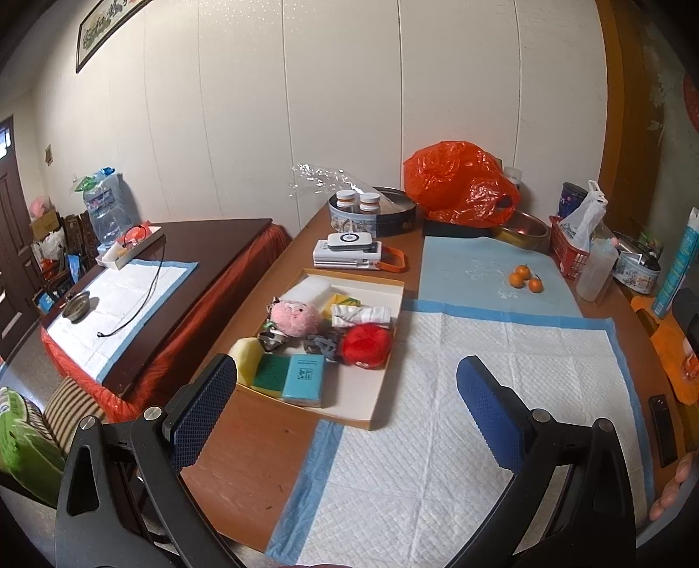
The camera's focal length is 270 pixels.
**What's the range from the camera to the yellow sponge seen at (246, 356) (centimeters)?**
33.7 centimeters.

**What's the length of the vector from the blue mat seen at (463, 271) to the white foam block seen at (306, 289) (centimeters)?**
35.6 centimeters.

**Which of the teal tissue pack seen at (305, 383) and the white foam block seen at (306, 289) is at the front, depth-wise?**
The teal tissue pack.

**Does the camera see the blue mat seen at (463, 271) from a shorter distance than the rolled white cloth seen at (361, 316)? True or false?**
False.

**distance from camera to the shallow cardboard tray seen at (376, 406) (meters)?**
0.336 meters.

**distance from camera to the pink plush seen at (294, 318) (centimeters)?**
38.6 centimeters.

